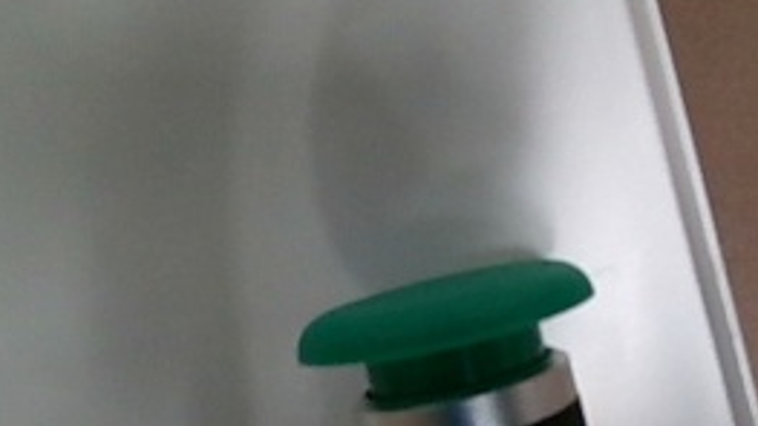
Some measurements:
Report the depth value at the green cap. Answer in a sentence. Along the camera's viewing axis, the green cap is 0.140 m out.
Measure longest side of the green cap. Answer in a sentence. Lengthwise, the green cap comes in at around 0.032 m.
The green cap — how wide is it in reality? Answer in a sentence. The green cap is roughly 0.016 m across.
